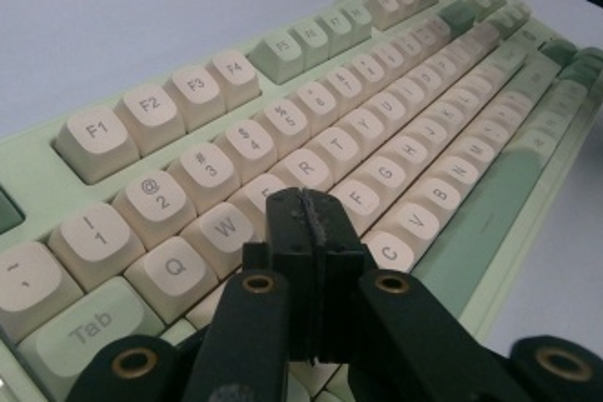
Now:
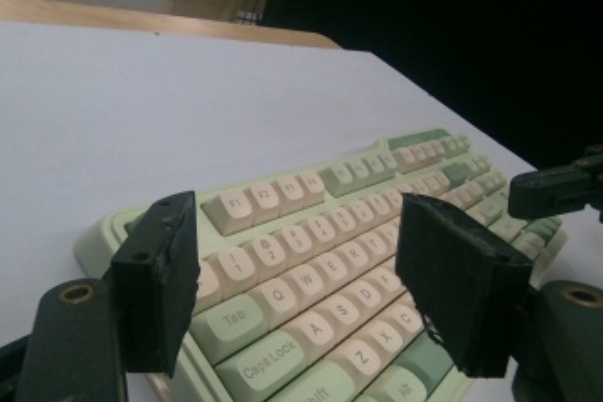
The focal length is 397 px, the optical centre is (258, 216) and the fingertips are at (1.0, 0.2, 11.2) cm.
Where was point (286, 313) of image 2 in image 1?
[192, 292]
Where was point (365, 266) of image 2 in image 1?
[324, 183]
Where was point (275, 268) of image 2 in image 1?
[172, 221]
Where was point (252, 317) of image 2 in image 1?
[125, 318]
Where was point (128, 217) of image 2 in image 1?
out of view
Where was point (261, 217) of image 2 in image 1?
[152, 141]
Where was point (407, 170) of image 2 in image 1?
[388, 23]
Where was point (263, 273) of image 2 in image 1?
[149, 235]
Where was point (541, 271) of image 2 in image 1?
[585, 128]
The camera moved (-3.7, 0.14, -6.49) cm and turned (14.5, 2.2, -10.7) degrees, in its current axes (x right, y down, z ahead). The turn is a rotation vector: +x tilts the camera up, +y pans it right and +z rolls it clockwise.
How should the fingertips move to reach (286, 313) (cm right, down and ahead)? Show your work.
Same point in image 1: (192, 292)
Lens distortion: small
With the camera's turn undone = (192, 292) rotated by (-14.5, -2.2, 10.7) degrees = (146, 387)
Parallax in x = 146 - 286 = -140 px
Pixels from centre = 146 - 258 = -112 px
Depth = (focal length * move right - pixels from centre * move ahead) / parallax = (397 * (-3.7) - (-112) * (-6.49)) / (-140) = (-1468.9 - 726.88) / (-140) = -2195.78 / (-140) = 15.7 cm
Right of the camera = (x - centre x) * depth / focal length = (286 - 258) * 15.7 / 397 = 1.1 cm
Down from the camera = (y - centre y) * depth / focal length = (313 - 216) * 15.7 / 397 = 3.8 cm
From the fingertips = (right, down, depth) - fingertips = (1.1, 3.8, 15.7) - (1.0, 0.2, 11.2) = (0.1, 3.6, 4.5) cm
If I closed now, would that point be between the fingertips? no
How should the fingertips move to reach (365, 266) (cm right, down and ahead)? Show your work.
Same point in image 1: (324, 183)
Lens distortion: small
With the camera's turn undone = (324, 183) rotated by (-14.5, -2.2, 10.7) degrees = (305, 295)
Parallax in x = 305 - 365 = -60 px
Pixels from centre = 305 - 258 = 47 px
Depth = (focal length * move right - pixels from centre * move ahead) / parallax = (397 * (-3.7) - 47 * (-6.49)) / (-60) = (-1468.9 - (-305.03)) / (-60) = -1163.87 / (-60) = 19.4 cm
Right of the camera = (x - centre x) * depth / focal length = (365 - 258) * 19.4 / 397 = 5.2 cm
Down from the camera = (y - centre y) * depth / focal length = (266 - 216) * 19.4 / 397 = 2.4 cm
From the fingertips = (right, down, depth) - fingertips = (5.2, 2.4, 19.4) - (1.0, 0.2, 11.2) = (4.2, 2.2, 8.2) cm
If I closed now, would that point be between the fingertips? no
